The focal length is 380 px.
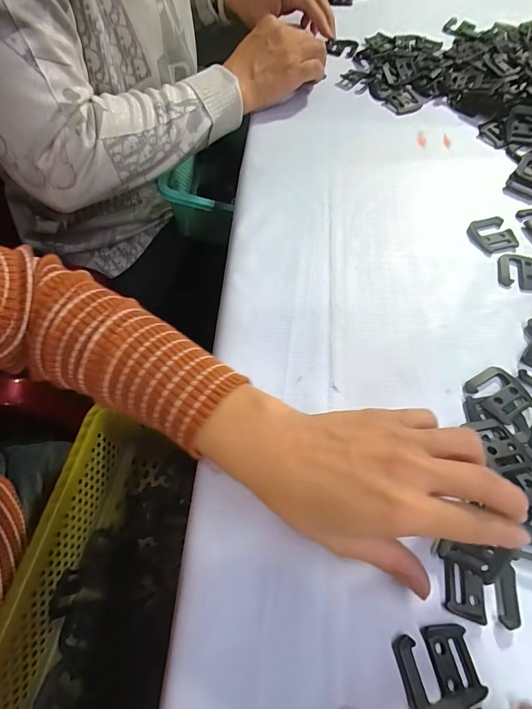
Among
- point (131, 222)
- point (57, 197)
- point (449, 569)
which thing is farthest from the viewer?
point (131, 222)

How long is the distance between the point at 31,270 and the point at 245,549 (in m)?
0.221

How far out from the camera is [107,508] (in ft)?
1.347

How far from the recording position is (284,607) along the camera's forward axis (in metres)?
0.219

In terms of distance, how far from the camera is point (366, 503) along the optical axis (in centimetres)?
17.6

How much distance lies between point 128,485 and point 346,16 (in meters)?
0.816

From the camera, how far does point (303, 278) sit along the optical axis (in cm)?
32.5

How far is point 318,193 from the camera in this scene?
380mm

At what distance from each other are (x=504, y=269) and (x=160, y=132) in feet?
1.149

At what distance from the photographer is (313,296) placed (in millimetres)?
317

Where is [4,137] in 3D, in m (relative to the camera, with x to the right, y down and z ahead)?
(-0.215, -0.178, 0.307)

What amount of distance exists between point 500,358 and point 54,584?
1.396 feet

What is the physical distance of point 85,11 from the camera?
32.7 cm

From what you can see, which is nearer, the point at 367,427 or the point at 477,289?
the point at 367,427

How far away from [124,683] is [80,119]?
0.497 m

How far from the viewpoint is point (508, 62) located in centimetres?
45.6

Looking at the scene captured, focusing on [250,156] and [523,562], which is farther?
[250,156]

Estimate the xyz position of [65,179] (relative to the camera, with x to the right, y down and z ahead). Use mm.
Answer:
(-181, -158, 336)

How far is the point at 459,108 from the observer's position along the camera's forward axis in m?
0.450

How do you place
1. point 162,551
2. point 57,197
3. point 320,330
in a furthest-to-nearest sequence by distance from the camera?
1. point 162,551
2. point 57,197
3. point 320,330

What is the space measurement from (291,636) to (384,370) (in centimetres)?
18.0

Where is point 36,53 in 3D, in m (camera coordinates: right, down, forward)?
(-0.177, -0.233, 0.285)

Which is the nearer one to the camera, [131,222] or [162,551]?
[162,551]
